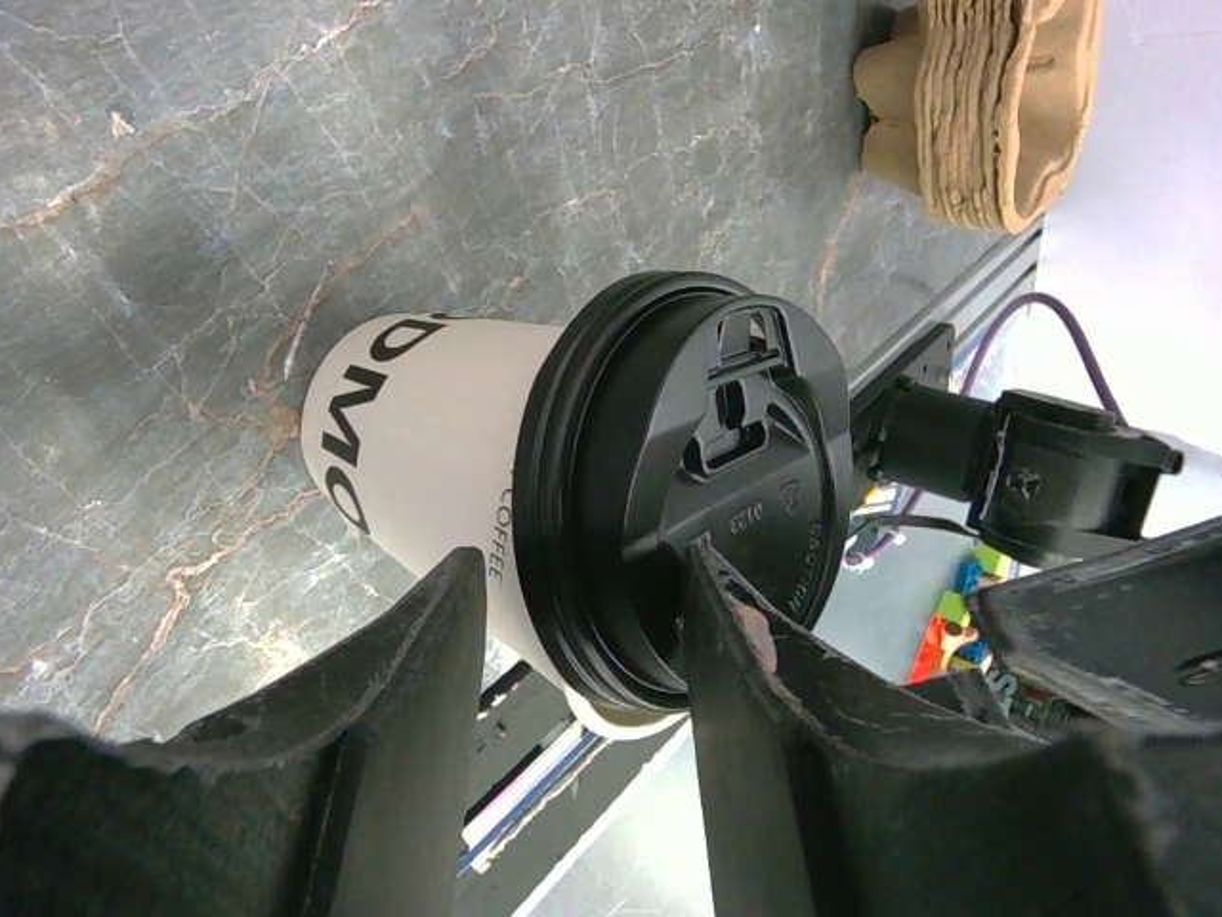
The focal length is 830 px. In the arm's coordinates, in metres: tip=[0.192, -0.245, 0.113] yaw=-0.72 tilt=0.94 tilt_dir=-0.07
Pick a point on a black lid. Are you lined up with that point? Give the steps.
Black lid: at (682, 444)
Where the gripper would land if it went straight down: (580, 564)
Offset right in the picture ≈ 0.014 m
Offset up in the picture ≈ 0.022 m
Picture right, in the arm's axes = (cos(yaw), sin(yaw)) = (cos(-0.72), sin(-0.72)) = (0.752, -0.659)
Picture up, in the arm's axes = (-sin(yaw), cos(yaw)) = (0.659, 0.752)
Move = offset right × picture right + offset up × picture up = 0.014 × (0.752, -0.659) + 0.022 × (0.659, 0.752) = (0.025, 0.007) m
New position = tip + move = (0.192, -0.245) + (0.025, 0.007) = (0.217, -0.238) m
Length of the move = √(0.025² + 0.007²) = 0.026 m
Lined up (within 0.02 m)? 0.026 ≥ 0.02, so no
